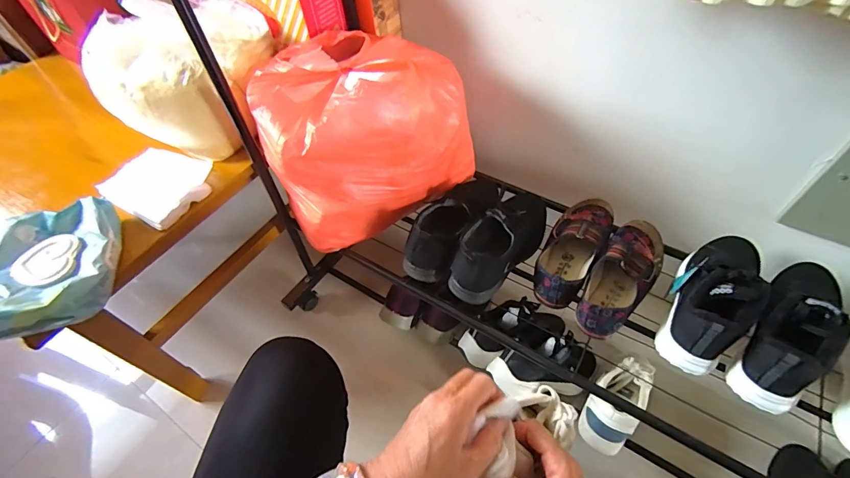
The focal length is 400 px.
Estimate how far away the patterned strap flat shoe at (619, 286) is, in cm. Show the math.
Opposite edges: (652, 224), (587, 335)
Physical size across the line of sight ≈ 20.2 cm
Apparent size = √((652 − 587)² + (335 − 224)²) = 129 px
Distance from the camera = focal length × physical size / apparent size = 400 × 20.2 / 129 = 62.6 cm
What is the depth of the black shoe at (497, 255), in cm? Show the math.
Opposite edges: (540, 198), (452, 293)
Physical size across the line of sight ≈ 21.8 cm
Apparent size = √((540 − 452)² + (293 − 198)²) = 129 px
Distance from the camera = focal length × physical size / apparent size = 400 × 21.8 / 129 = 67.6 cm
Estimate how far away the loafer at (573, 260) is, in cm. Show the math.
Opposite edges: (600, 199), (542, 304)
Physical size across the line of sight ≈ 20.0 cm
Apparent size = √((600 − 542)² + (304 − 199)²) = 120 px
Distance from the camera = focal length × physical size / apparent size = 400 × 20.0 / 120 = 66.7 cm
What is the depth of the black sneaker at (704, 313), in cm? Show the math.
Opposite edges: (746, 238), (680, 369)
Physical size across the line of sight ≈ 21.1 cm
Apparent size = √((746 − 680)² + (369 − 238)²) = 147 px
Distance from the camera = focal length × physical size / apparent size = 400 × 21.1 / 147 = 57.4 cm
